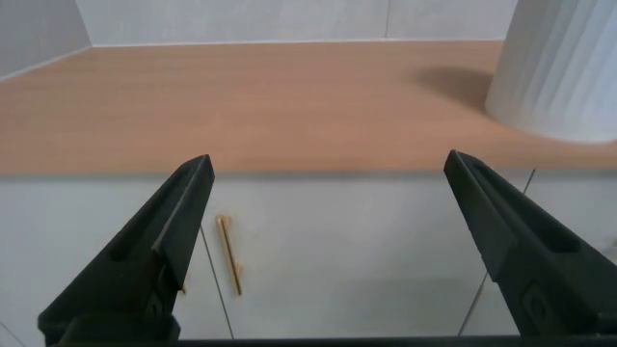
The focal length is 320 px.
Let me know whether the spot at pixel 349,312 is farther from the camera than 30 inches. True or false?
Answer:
False
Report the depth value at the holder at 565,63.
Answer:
12.2 inches
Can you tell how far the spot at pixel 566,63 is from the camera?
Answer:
12.2 inches
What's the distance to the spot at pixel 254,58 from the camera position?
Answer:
27.1 inches
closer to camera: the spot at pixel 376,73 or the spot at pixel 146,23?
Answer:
The spot at pixel 376,73
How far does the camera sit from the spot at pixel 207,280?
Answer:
18.6 inches
